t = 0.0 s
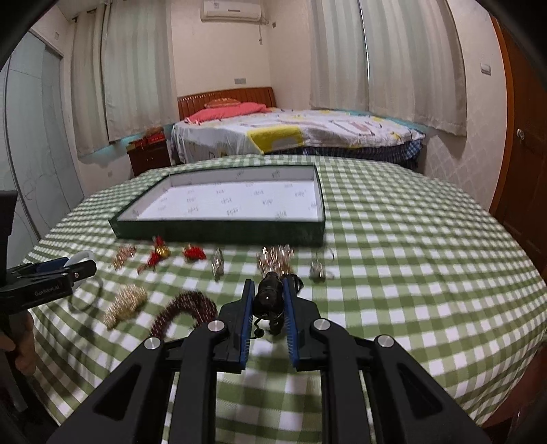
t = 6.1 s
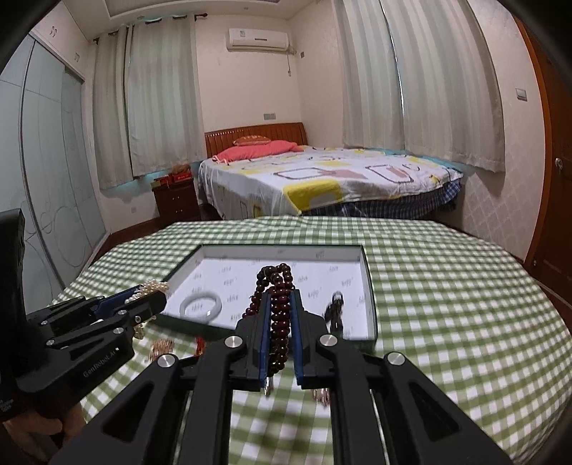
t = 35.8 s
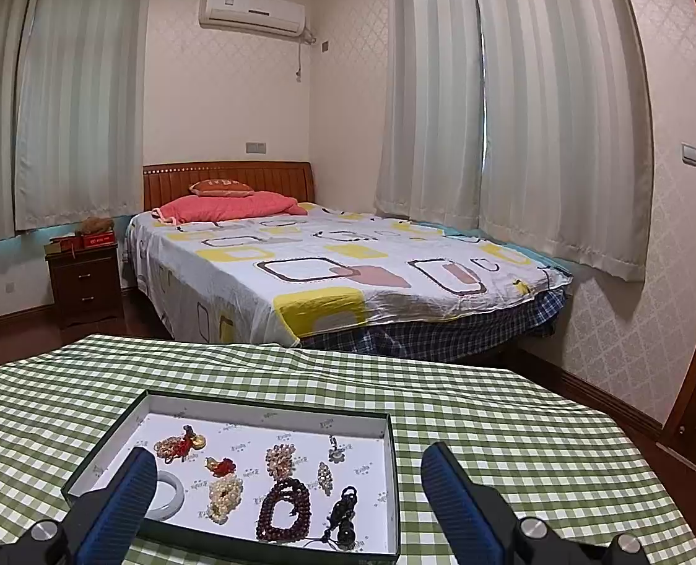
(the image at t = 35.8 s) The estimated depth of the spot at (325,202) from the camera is 299.8 cm.
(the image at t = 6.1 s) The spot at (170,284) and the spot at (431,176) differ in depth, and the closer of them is the spot at (170,284).
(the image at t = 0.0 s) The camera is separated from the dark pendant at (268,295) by 10.5 cm.
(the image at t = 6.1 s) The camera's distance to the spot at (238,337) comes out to 7.6 cm.
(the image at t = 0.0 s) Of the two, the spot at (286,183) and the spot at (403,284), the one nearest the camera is the spot at (403,284).
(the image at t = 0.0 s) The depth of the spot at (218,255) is 23.1 cm.
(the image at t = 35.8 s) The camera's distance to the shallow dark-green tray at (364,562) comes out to 24.6 cm.
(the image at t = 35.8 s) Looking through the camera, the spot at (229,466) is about 35.9 cm away.
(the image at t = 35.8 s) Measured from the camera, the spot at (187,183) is 246.3 cm away.
